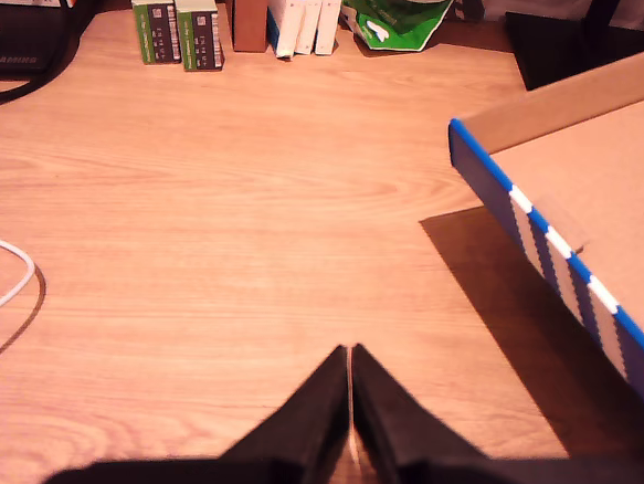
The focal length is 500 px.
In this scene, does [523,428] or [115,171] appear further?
[115,171]

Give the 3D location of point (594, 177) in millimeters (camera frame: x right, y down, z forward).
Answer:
(129, -31, 234)

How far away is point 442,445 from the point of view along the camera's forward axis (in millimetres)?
81

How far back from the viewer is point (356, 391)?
0.110 metres

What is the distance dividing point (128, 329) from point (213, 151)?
0.502 feet

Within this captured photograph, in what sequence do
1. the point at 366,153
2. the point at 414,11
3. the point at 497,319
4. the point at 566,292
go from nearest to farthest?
1. the point at 566,292
2. the point at 497,319
3. the point at 366,153
4. the point at 414,11

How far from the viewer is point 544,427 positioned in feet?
0.726

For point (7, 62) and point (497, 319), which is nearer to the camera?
point (497, 319)

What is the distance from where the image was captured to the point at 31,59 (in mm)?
391

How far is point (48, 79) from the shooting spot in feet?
1.305

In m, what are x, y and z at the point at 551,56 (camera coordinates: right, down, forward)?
(0.232, -0.187, 0.506)

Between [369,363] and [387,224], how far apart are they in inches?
7.95

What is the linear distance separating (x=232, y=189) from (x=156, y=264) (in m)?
0.076

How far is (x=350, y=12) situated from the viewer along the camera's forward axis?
19.93 inches

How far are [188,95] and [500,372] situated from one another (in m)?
0.314

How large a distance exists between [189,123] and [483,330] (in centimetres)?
25.7

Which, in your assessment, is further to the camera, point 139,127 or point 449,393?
point 139,127

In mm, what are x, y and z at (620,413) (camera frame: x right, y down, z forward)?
(139, 80, 228)

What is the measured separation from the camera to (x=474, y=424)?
220 millimetres

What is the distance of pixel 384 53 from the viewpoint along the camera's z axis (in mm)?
492

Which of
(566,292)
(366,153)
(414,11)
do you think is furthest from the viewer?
(414,11)

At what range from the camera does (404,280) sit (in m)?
0.280

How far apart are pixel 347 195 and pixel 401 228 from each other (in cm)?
4.4
